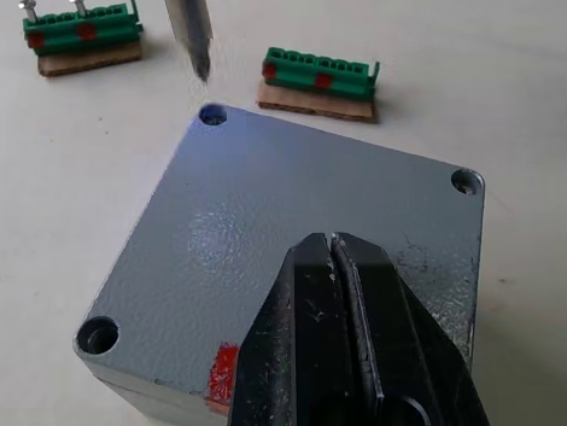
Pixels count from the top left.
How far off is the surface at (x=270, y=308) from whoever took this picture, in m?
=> 0.079 meters.
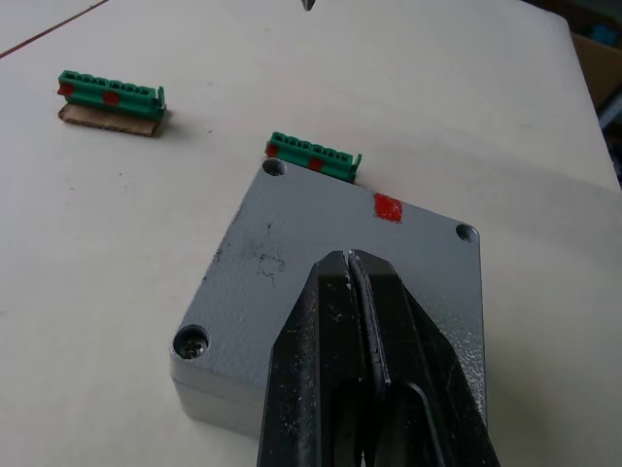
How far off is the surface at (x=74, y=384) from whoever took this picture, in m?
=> 0.121 meters.
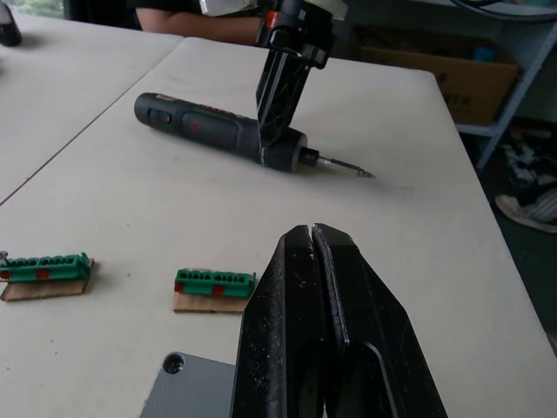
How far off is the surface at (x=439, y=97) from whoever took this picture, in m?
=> 0.468 meters.
